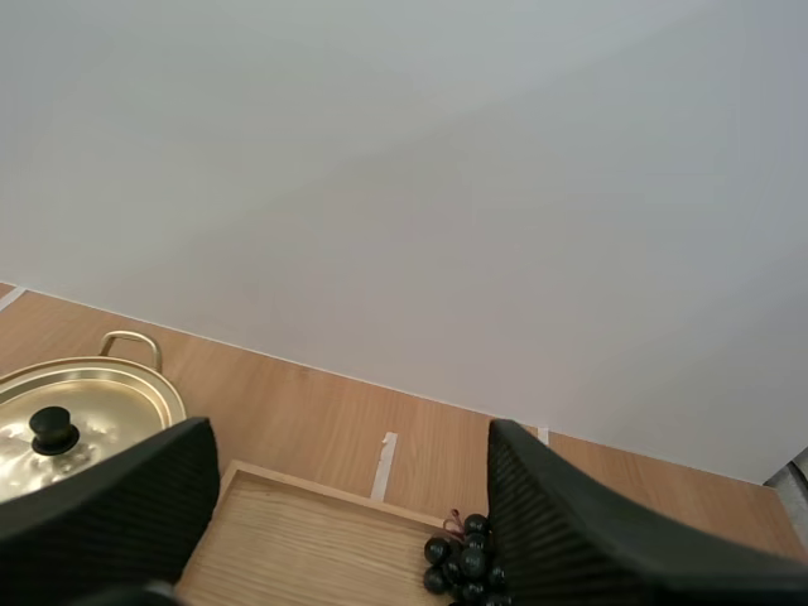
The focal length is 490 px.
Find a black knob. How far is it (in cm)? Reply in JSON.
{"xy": [54, 432], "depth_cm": 33.3}
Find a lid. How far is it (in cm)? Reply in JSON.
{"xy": [73, 410], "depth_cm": 37.2}
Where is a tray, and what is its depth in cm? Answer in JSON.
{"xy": [287, 539], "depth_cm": 39.4}
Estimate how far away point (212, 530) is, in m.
0.387
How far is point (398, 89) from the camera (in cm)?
35.5
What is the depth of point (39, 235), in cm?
50.6
